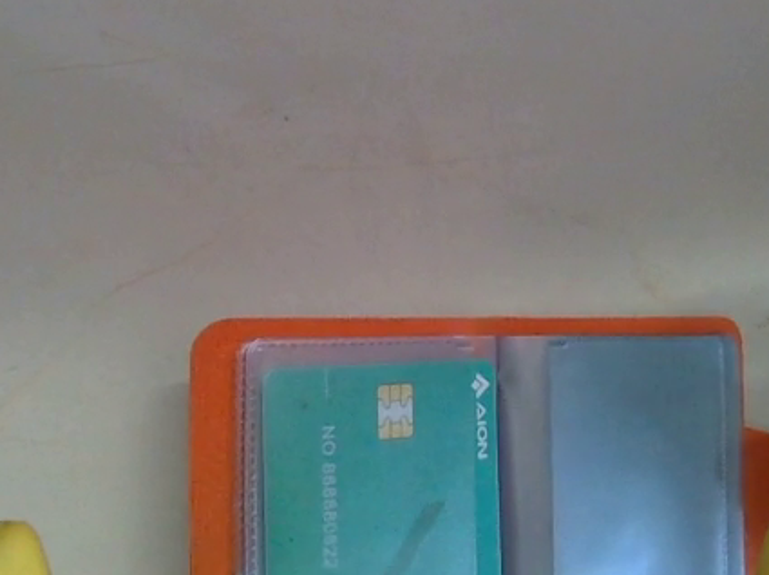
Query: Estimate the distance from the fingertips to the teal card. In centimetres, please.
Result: Approximately 4.5 centimeters
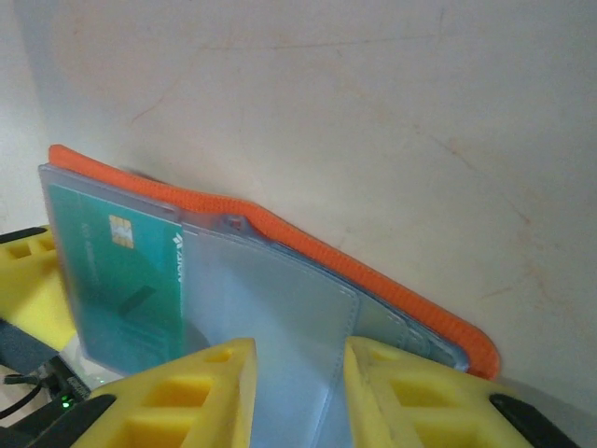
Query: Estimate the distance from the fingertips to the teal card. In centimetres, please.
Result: Approximately 7.1 centimeters
